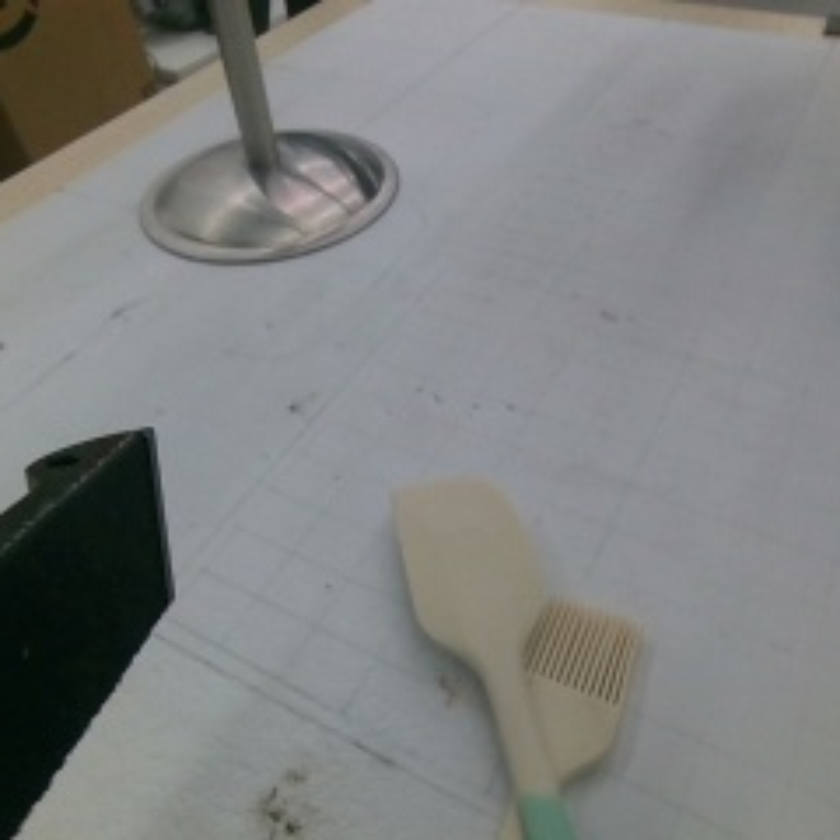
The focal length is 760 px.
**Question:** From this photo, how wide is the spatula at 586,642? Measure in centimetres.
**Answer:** 2.7 cm

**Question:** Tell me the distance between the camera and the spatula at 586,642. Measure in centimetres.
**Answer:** 23.1 cm

